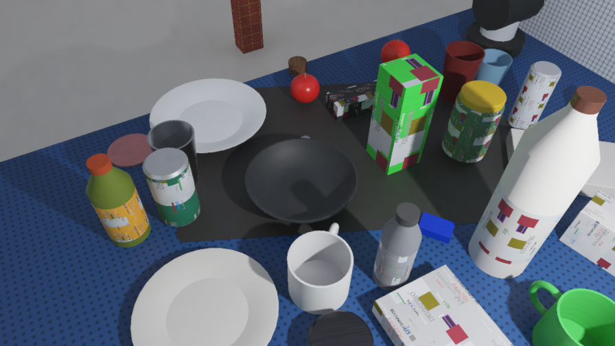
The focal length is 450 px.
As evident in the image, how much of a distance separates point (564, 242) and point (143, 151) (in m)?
0.747

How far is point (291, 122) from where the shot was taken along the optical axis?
0.910m

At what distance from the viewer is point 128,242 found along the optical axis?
0.697 meters

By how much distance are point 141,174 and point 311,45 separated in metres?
1.742

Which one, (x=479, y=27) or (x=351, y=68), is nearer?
(x=351, y=68)

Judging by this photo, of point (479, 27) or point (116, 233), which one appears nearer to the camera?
point (116, 233)

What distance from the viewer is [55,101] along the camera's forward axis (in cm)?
203.5

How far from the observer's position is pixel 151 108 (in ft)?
6.600

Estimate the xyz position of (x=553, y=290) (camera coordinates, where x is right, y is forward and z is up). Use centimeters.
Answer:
(32.1, 58.6, -15.3)

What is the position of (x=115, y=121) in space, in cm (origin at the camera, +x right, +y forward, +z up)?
(-83.2, 194.9, 22.2)

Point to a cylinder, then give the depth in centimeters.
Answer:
(297, 66), 99.9 centimeters

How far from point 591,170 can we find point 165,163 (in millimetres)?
552

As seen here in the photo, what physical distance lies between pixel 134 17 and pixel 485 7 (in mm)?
2130

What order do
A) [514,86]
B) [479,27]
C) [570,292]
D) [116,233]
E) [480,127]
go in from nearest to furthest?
[570,292]
[116,233]
[480,127]
[514,86]
[479,27]

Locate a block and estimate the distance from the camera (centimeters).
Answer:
(436,227), 71.6 centimeters

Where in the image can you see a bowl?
(301, 180)

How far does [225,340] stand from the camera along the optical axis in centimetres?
60.4

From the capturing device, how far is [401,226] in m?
0.567

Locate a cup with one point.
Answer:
(460, 68)

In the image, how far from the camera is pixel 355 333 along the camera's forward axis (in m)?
0.580

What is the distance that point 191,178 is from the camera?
0.687 meters
